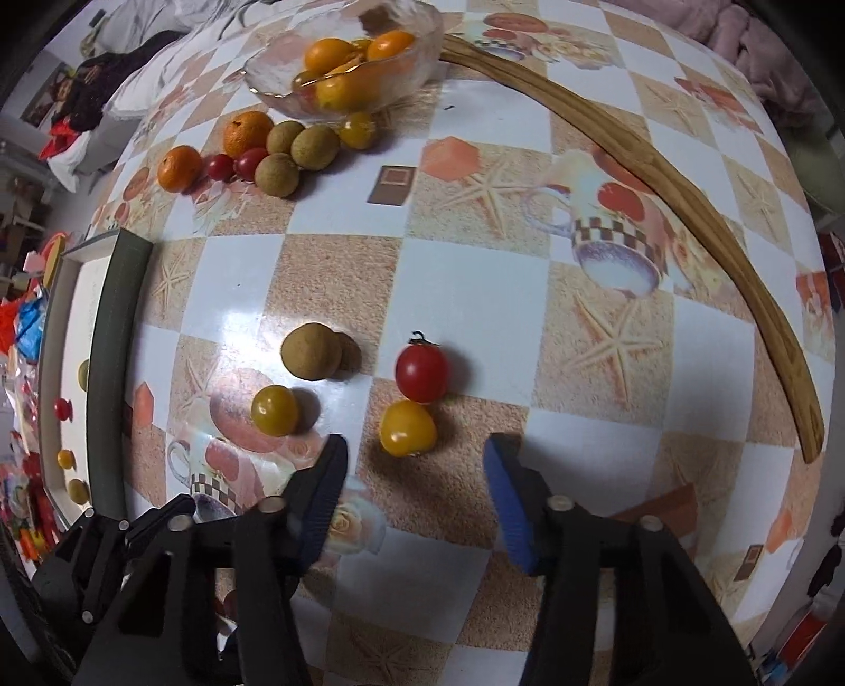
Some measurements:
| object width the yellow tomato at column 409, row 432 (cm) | 2.1 |
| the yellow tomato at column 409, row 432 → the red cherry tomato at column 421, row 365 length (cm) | 2.5 |
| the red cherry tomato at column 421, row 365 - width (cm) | 2.0 |
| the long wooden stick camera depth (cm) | 11.4 |
